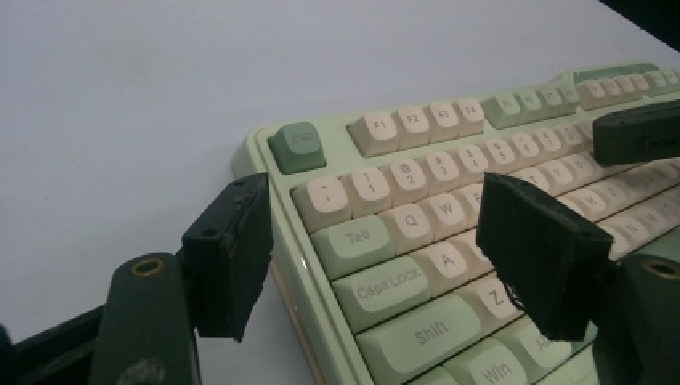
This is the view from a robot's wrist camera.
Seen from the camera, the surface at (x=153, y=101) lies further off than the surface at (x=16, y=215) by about 53 mm.
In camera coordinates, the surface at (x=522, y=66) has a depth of 313 mm.
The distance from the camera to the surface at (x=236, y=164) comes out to 162 mm.
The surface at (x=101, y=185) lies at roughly 150 mm from the camera.
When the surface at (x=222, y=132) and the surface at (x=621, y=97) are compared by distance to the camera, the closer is the surface at (x=222, y=132).
